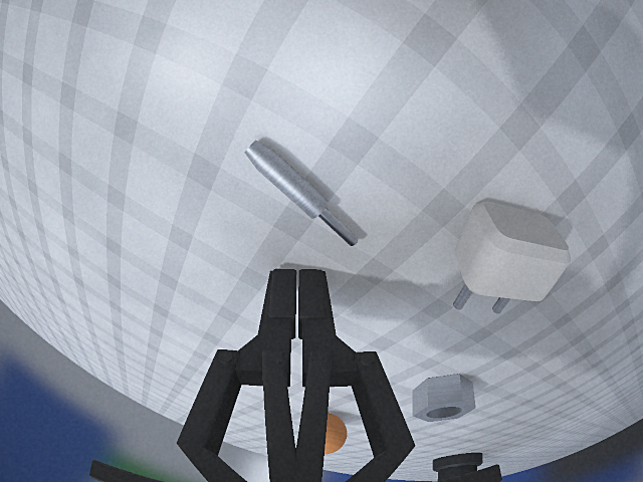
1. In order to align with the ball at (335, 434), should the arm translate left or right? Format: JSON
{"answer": "right"}
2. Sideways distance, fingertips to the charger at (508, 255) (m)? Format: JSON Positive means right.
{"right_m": 0.059}
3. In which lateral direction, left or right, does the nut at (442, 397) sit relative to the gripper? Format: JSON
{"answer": "right"}
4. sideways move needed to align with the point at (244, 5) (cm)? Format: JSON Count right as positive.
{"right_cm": -1.4}
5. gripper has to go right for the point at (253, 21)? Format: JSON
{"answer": false}
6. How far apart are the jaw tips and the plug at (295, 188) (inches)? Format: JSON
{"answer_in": 1.9}
